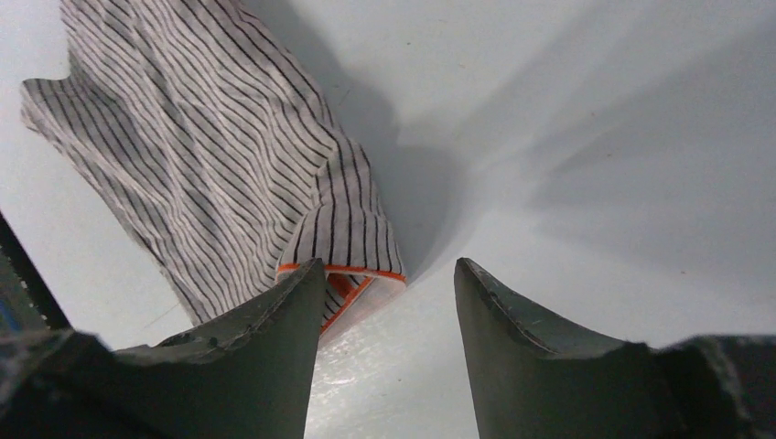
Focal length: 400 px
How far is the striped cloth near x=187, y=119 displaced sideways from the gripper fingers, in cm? Left 11.4 cm.
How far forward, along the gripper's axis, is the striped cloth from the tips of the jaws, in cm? 10.2 cm.
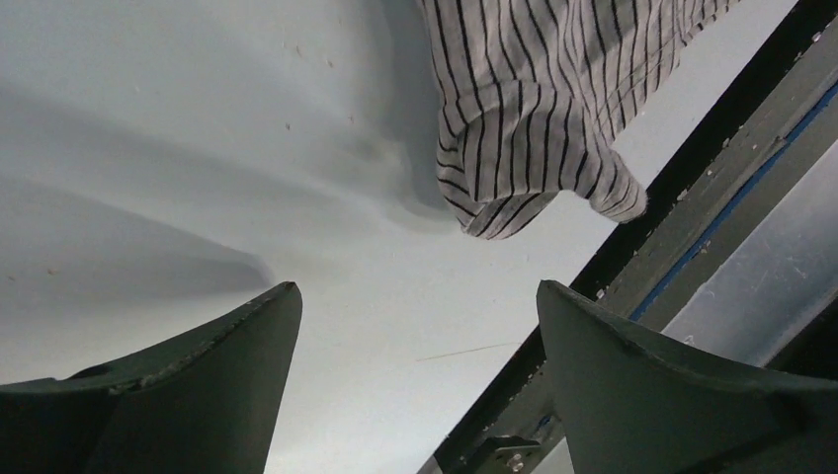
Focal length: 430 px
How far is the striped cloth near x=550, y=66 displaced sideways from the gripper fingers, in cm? Right 4.1 cm.
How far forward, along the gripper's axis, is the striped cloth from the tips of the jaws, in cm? 4.2 cm.
